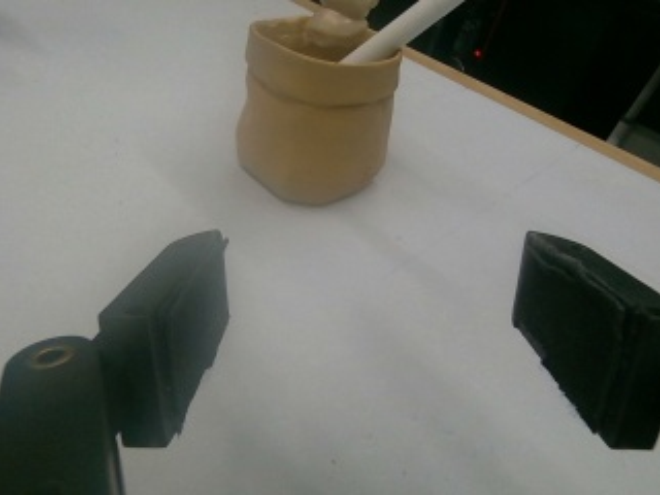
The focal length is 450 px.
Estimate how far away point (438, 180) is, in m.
0.29
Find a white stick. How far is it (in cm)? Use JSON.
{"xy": [399, 36], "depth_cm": 21.2}
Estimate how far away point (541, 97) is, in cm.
162.1
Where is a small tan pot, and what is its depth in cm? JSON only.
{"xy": [312, 128], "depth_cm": 21.1}
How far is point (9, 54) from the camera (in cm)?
30.1
